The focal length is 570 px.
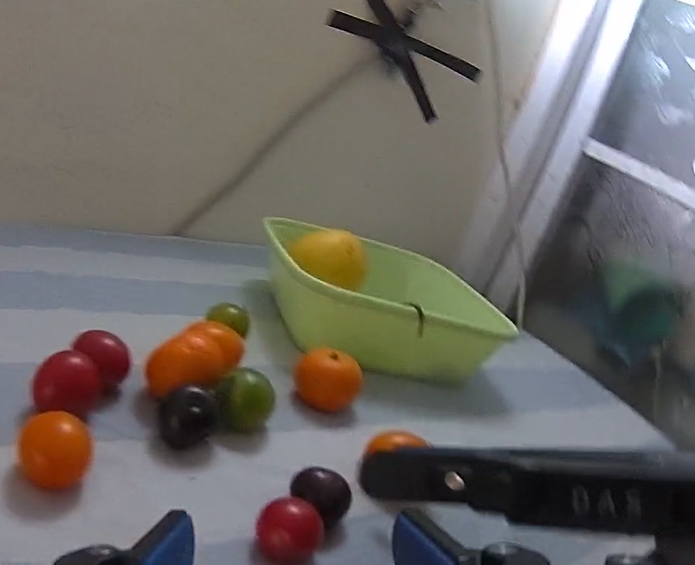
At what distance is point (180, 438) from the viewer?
0.753 ft

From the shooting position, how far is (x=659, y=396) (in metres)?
0.67

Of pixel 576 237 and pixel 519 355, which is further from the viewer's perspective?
pixel 576 237

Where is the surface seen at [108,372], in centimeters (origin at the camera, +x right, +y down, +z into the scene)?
(-11.1, 3.9, 24.6)

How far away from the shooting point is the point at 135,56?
46.0 centimetres

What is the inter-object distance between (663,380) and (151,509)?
0.68m

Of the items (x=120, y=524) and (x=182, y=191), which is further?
(x=182, y=191)

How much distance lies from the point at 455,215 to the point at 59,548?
0.72 m

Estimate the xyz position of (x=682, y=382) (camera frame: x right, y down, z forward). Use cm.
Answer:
(44.2, 10.9, 64.3)

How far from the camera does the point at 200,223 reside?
57.9 centimetres

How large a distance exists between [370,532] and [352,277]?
240mm

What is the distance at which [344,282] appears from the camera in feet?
1.45

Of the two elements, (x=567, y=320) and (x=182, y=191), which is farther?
(x=567, y=320)

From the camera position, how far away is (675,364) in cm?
65.2

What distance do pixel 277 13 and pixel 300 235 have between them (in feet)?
0.77

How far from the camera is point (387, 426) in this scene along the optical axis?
32.8cm

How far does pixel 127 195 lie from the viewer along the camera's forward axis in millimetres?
516

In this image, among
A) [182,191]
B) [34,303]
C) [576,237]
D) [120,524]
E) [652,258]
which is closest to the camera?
[120,524]

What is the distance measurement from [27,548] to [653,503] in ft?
0.65

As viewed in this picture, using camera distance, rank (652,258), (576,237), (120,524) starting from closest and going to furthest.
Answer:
(120,524) < (652,258) < (576,237)

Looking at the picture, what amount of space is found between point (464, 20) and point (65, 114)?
0.48 m

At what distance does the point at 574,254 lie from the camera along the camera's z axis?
0.77 metres

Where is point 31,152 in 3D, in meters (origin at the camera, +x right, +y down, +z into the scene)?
(-0.274, -0.128, 0.440)
